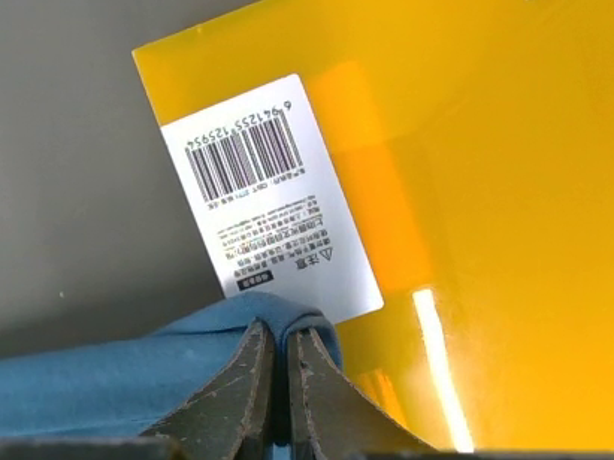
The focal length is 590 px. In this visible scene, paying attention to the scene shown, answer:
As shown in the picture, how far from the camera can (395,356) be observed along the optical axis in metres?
0.17

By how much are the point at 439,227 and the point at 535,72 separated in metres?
0.05

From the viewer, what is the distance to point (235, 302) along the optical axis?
16.6 cm

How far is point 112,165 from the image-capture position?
18.8 cm

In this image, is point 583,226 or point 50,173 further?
point 50,173

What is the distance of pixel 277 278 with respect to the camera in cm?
17.3

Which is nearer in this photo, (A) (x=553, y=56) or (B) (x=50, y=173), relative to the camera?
(A) (x=553, y=56)

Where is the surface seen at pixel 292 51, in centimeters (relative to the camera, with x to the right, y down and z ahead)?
(-0.4, -5.1, 17.1)

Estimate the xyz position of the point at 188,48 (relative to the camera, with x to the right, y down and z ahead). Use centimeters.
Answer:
(-3.5, -5.3, 17.3)

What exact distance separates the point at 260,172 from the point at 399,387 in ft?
0.25

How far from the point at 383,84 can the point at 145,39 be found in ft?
0.25

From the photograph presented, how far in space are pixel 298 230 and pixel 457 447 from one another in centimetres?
8.0

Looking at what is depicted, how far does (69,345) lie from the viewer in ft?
0.64

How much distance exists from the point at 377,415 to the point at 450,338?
93mm

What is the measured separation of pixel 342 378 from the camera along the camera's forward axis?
10.1cm

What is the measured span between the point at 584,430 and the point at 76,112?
0.18 meters

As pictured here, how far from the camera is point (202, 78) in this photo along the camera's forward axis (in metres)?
0.17

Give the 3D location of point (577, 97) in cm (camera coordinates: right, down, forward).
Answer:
(7.6, -3.7, 16.6)

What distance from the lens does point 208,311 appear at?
0.545 ft

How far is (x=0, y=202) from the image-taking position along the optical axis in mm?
194
